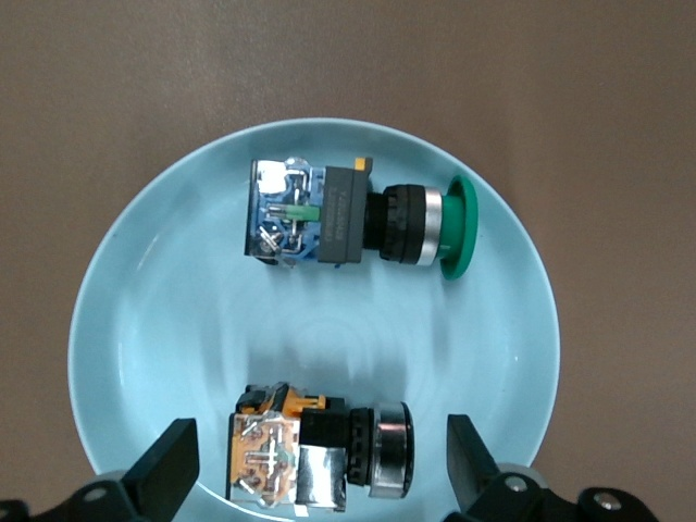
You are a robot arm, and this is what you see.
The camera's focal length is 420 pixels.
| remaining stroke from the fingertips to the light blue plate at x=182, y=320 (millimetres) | 9 |
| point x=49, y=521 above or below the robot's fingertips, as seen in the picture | below |
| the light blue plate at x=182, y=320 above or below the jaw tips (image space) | above |
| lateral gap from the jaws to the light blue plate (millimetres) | left by 58 |
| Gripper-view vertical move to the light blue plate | up |
